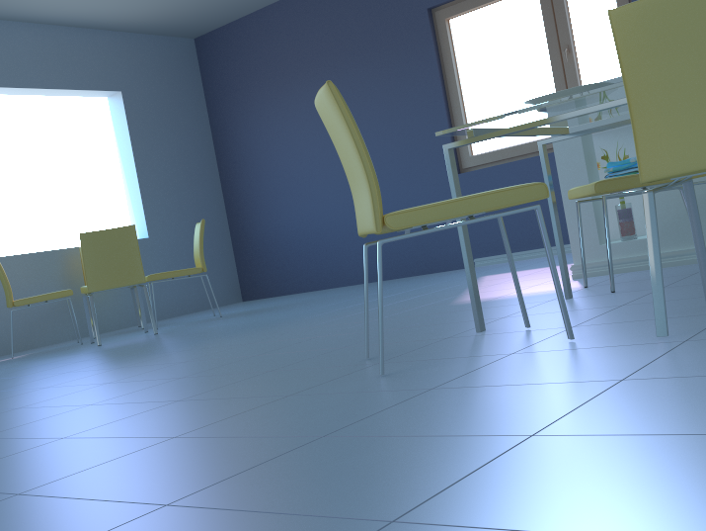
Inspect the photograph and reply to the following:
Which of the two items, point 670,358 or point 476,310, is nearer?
point 670,358

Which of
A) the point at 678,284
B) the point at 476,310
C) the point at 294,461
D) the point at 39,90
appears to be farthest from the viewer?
the point at 39,90

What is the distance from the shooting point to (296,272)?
775 cm

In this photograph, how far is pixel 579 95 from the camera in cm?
227

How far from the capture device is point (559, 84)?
6.16 metres

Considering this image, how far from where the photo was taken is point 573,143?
3.82 metres

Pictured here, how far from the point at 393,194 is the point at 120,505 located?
5895mm

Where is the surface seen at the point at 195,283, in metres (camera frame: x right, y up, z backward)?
(-1.41, -0.16, -7.75)

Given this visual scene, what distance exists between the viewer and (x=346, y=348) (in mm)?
2763

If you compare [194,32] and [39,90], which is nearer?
[39,90]

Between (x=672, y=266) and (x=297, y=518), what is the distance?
9.60 feet

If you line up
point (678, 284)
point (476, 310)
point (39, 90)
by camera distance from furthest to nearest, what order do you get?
point (39, 90), point (678, 284), point (476, 310)

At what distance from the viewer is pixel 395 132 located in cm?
695

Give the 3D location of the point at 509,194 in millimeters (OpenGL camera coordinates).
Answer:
(361, 165, -2058)

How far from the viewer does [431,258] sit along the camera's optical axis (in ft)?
22.6

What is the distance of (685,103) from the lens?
1.84 metres

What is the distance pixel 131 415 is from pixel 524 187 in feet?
3.58

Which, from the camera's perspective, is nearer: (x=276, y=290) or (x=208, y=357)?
(x=208, y=357)

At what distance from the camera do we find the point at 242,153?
313 inches

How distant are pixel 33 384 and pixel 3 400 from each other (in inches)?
18.0

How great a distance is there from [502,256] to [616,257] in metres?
2.76

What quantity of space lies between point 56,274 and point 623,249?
448 centimetres

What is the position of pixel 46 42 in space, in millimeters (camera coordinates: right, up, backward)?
(-2431, 1773, -6852)
